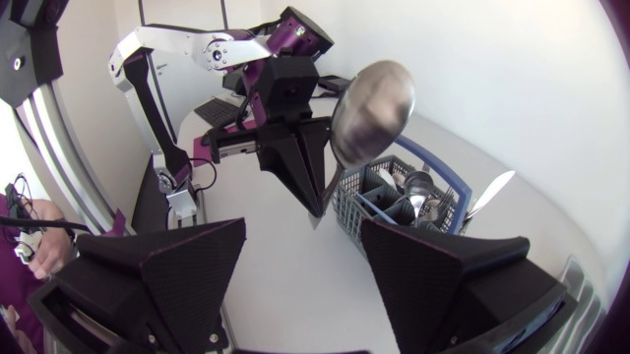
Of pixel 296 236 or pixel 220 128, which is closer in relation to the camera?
pixel 296 236

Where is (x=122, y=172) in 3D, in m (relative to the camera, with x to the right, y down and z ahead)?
(-1.682, 0.062, 1.545)

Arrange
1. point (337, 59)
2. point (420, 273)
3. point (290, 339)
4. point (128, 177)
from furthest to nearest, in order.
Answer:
point (128, 177) → point (337, 59) → point (290, 339) → point (420, 273)

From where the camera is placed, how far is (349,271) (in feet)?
1.21

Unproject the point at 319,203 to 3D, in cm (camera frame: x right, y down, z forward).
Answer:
(1.2, 3.3, 19.6)

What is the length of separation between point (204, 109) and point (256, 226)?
0.97 m

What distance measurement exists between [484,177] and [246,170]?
0.73 m

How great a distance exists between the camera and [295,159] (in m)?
0.20

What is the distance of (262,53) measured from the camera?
0.781 ft

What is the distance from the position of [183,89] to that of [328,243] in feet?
9.29

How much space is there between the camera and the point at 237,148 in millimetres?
212

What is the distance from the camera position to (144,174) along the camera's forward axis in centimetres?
202.3

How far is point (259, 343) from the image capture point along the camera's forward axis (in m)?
0.27

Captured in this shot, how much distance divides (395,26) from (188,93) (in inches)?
101.88

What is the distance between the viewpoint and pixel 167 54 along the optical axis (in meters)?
2.13

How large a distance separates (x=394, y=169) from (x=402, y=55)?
67.0 cm

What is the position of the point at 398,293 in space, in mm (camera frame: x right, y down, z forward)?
(35, 48, 70)

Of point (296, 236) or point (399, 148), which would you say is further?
point (399, 148)

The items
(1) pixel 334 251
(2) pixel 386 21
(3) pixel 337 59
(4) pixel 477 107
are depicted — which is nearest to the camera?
(1) pixel 334 251

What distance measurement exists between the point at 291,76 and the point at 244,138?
0.08 meters

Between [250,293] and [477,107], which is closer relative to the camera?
[250,293]

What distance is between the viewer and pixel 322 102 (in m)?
1.08

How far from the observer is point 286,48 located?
0.627 ft
